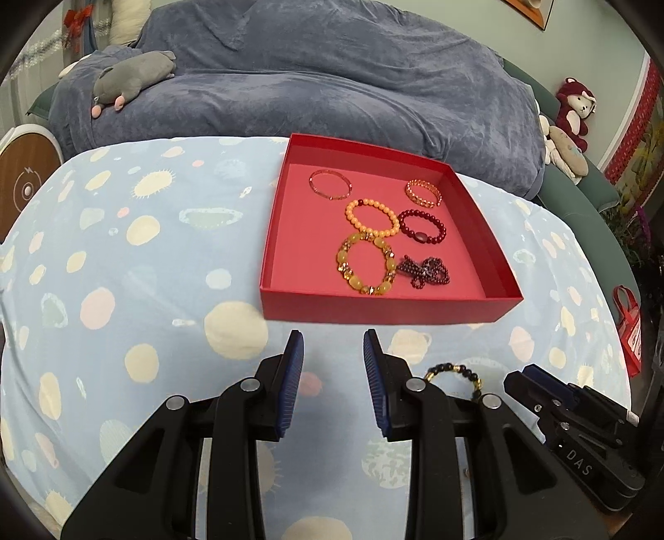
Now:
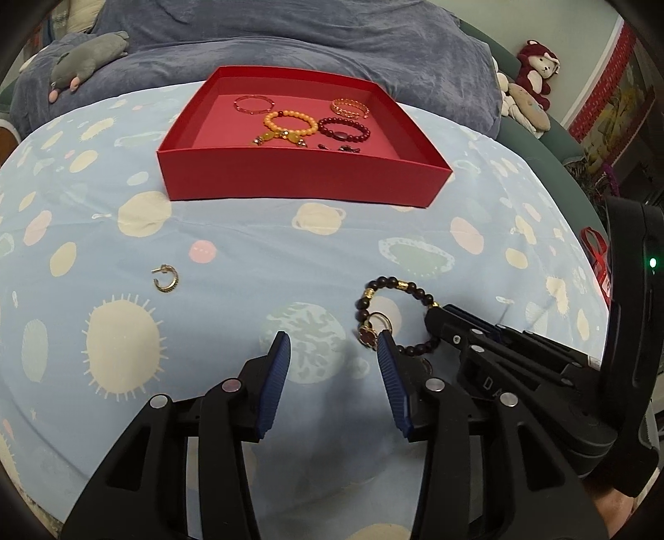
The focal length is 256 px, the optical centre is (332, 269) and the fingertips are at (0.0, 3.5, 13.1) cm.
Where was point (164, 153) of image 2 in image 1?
[268, 291]
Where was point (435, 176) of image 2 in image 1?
[509, 304]
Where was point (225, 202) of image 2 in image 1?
[322, 328]
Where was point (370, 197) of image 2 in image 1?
[452, 320]
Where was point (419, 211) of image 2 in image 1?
[488, 326]
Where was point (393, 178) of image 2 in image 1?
[473, 308]
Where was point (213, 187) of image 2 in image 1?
[311, 314]
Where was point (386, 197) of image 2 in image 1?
[465, 319]
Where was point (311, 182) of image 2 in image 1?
[403, 315]
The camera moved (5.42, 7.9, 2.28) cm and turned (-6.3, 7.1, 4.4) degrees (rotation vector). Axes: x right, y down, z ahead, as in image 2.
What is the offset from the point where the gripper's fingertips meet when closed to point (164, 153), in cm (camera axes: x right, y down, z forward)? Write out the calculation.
Match in image 1: (268, 291)
Lens distortion: too large to triangulate
Estimated depth ≈ 13.3 cm
Right of the camera ≈ -11.4 cm
Down from the camera ≈ -7.9 cm
From the fingertips = (right, down, depth) - fingertips = (-11.4, -7.9, 13.3) - (0.0, 3.5, 13.1) = (-11.4, -11.4, 0.2) cm
If I closed now, would that point be between the fingertips? no
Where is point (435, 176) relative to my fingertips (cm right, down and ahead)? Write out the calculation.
Match in image 1: (509, 304)
Lens distortion: too large to triangulate
Estimated depth ≈ 20.1 cm
Right of the camera ≈ 9.1 cm
Down from the camera ≈ -8.2 cm
From the fingertips = (right, down, depth) - fingertips = (9.1, -8.2, 20.1) - (0.0, 3.5, 13.1) = (9.1, -11.7, 7.0) cm
If I closed now, would that point be between the fingertips? no
